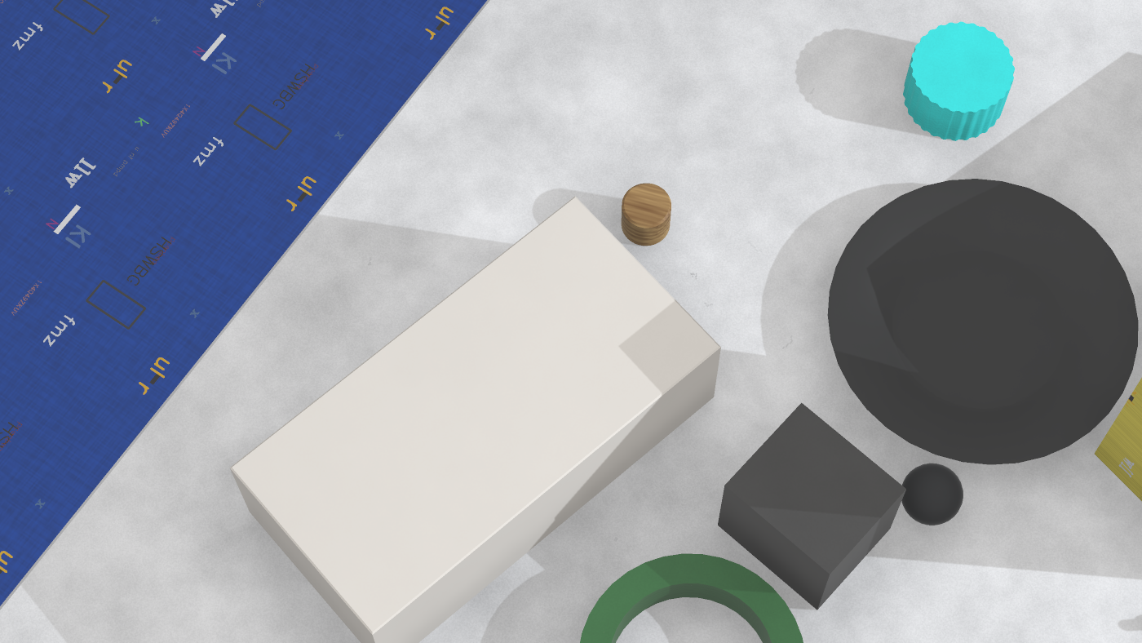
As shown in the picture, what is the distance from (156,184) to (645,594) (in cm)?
107.0

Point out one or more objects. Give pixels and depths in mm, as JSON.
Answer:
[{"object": "block", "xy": [809, 505], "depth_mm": 1024}, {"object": "plate", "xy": [983, 321], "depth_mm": 1118}]

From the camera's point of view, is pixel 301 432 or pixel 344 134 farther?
pixel 344 134

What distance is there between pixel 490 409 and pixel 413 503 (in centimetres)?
5.7

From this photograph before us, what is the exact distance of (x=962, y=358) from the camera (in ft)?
3.644

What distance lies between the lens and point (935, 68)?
1143 millimetres

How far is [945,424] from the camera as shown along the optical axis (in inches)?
42.91

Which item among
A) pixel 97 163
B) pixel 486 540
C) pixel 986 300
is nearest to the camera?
pixel 486 540

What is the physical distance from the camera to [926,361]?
1.110m

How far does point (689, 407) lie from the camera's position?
108.9 cm

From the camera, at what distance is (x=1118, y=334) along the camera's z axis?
3.619ft

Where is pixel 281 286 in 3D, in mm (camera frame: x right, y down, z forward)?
(-145, -18, 1133)

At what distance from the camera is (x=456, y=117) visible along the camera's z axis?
1168mm

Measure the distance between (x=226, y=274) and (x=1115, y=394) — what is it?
1049mm

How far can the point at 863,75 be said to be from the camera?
117.6 cm

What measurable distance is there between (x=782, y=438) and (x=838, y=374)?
0.290 ft

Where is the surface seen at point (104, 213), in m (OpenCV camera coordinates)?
(-0.411, -0.095, 1.995)

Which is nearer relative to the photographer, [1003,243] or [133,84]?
[1003,243]
